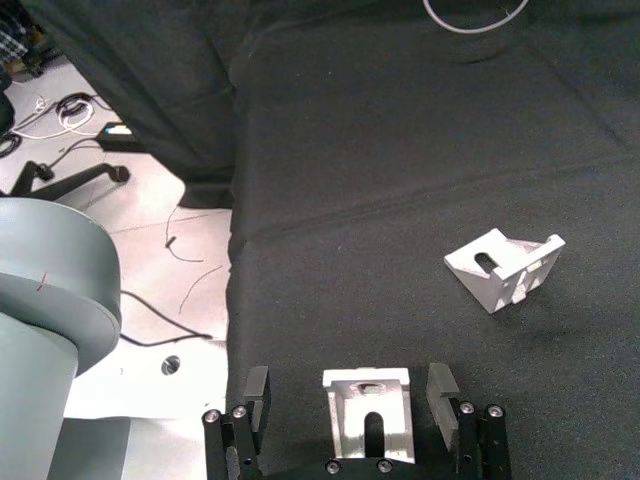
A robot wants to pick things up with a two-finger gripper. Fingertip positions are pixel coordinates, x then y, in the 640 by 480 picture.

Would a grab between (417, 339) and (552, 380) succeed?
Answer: No

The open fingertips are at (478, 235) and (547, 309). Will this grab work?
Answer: Yes

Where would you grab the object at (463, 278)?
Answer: [[448, 291], [539, 239]]

